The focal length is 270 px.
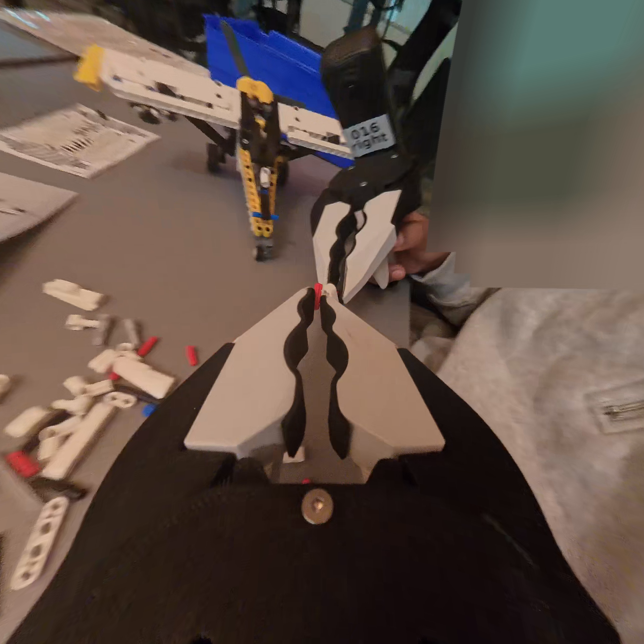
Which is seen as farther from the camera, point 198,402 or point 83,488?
point 83,488

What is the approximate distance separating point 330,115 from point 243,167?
0.264 meters

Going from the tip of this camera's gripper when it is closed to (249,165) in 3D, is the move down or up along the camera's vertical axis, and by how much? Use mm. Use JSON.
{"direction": "up", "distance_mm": 144}

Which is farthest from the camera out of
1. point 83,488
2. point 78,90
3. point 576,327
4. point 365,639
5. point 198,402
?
point 78,90

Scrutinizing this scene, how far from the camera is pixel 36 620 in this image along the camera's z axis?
4.1 centimetres

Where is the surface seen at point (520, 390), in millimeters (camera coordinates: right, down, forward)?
(150, 52, 205)

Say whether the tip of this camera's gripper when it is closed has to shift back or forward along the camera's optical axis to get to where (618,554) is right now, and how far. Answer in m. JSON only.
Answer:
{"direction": "back", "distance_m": 0.022}

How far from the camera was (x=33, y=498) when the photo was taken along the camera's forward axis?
0.423 feet

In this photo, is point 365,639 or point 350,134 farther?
point 350,134

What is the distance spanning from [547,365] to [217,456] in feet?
0.766

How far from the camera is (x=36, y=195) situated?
0.782 feet

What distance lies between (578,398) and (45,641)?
0.796 feet

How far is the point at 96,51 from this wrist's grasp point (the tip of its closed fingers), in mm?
301

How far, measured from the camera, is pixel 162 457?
6.2cm

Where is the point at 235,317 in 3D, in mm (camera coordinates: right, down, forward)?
(-74, -4, 232)

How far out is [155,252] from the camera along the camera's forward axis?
0.808ft

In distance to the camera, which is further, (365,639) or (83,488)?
(83,488)

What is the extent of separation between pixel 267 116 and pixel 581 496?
0.405 m

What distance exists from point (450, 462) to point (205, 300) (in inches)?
8.65

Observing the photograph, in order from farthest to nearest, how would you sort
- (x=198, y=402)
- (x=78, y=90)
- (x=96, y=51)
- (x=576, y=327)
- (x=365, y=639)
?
(x=78, y=90) → (x=96, y=51) → (x=576, y=327) → (x=198, y=402) → (x=365, y=639)

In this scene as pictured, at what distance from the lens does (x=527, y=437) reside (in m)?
0.185

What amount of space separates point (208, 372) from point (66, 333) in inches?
6.58

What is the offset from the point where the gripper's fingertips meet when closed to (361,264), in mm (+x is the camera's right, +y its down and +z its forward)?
(26, -23, 24)

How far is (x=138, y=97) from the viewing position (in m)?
0.235

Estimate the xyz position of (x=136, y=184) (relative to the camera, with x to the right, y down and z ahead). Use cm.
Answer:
(-20.2, -14.9, 29.3)

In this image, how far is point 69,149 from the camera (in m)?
0.292

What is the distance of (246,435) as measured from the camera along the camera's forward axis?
0.066 metres
